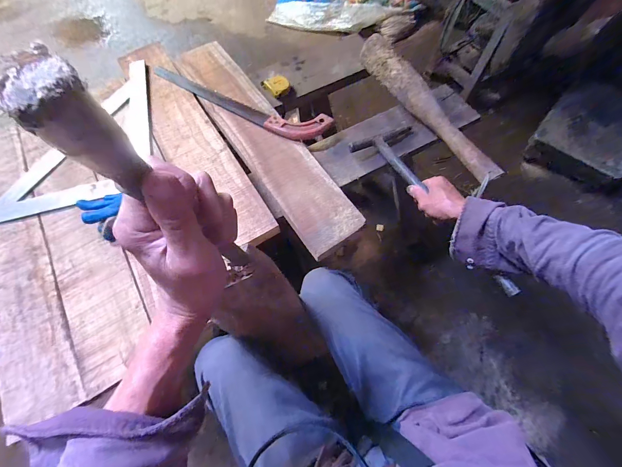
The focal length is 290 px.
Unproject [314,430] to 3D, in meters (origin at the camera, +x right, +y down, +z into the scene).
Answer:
(0.006, 0.307, 0.457)

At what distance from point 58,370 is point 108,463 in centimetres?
39.5

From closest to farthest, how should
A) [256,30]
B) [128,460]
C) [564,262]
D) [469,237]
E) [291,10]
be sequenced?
[128,460] → [564,262] → [469,237] → [291,10] → [256,30]

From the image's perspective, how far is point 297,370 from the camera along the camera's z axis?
1.658 ft

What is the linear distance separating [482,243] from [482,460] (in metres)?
0.29

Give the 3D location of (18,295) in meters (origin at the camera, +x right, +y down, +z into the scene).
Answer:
(-0.526, 0.112, 0.529)

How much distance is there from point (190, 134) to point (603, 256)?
29.33 inches

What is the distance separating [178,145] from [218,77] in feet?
0.77

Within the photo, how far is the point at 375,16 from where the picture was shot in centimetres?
148.3

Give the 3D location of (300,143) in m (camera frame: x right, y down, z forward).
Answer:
(-0.022, -0.198, 0.645)

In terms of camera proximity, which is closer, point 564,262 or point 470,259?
point 564,262

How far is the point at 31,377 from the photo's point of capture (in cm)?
47.9

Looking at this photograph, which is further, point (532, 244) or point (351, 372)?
point (351, 372)

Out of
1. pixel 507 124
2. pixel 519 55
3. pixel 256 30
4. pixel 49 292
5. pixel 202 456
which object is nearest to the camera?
pixel 49 292

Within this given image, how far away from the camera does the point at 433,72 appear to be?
1.46 meters

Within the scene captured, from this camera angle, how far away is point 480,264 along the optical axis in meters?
0.49

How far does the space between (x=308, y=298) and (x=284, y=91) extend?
532 mm

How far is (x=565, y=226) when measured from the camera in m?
0.39

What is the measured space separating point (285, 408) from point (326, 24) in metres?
1.80

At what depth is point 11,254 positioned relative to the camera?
0.56 metres

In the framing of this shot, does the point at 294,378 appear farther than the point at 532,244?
Yes

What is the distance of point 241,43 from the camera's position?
1881 millimetres

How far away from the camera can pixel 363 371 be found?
48.6 cm
